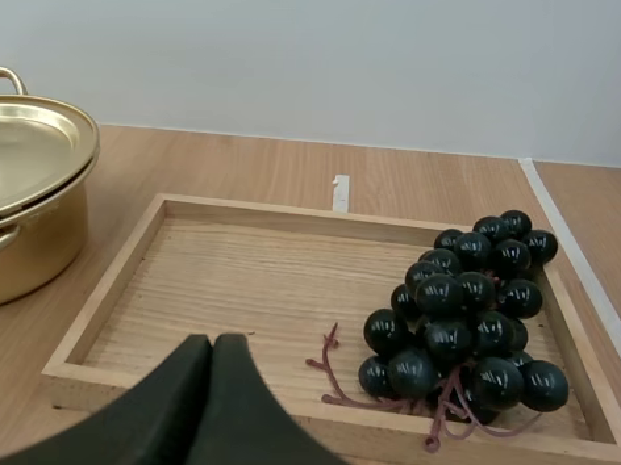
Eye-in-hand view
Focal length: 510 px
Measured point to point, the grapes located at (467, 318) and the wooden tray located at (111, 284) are 18.6 centimeters apart.
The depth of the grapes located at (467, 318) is 23.9 centimeters.
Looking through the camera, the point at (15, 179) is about 26.9 centimeters away.
